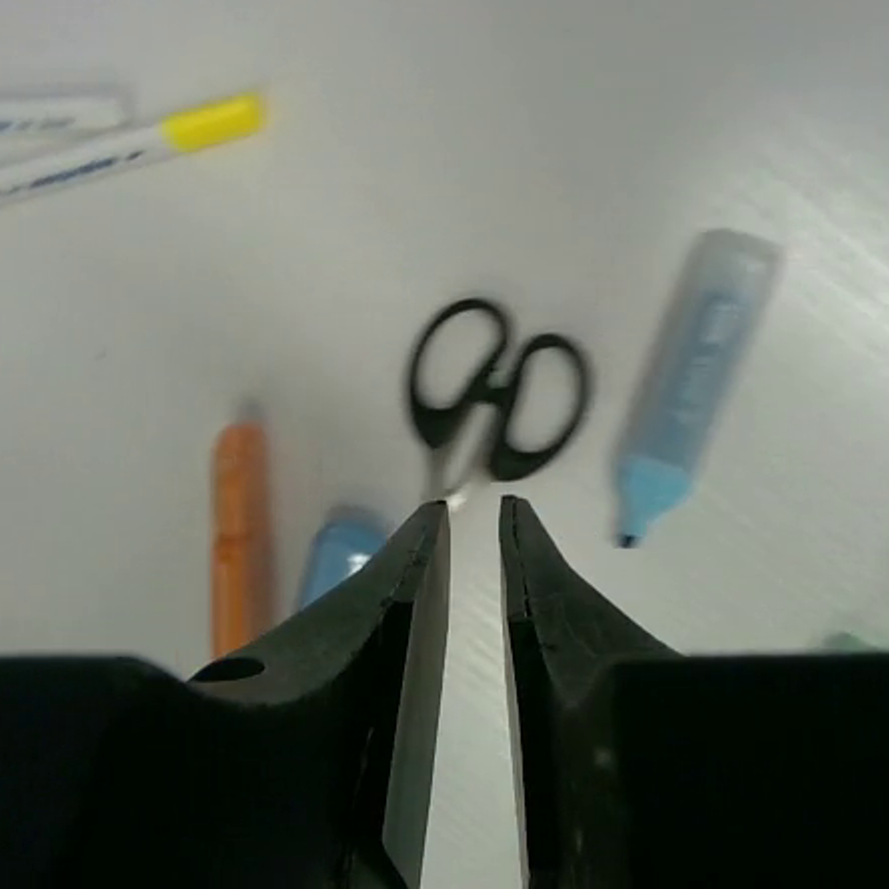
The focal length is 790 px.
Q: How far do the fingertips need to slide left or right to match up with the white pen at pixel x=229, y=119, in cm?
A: 8.0 centimeters to the left or so.
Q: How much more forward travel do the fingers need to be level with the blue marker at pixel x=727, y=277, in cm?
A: Something like 10.2 centimeters.
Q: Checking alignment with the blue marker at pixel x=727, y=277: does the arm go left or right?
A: Going by the photo, right.
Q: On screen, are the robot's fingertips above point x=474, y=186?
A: No.
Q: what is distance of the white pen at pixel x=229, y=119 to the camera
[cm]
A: That's 24.8 centimeters.
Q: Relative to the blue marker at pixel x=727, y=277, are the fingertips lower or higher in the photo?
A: The fingertips are lower in the photo.
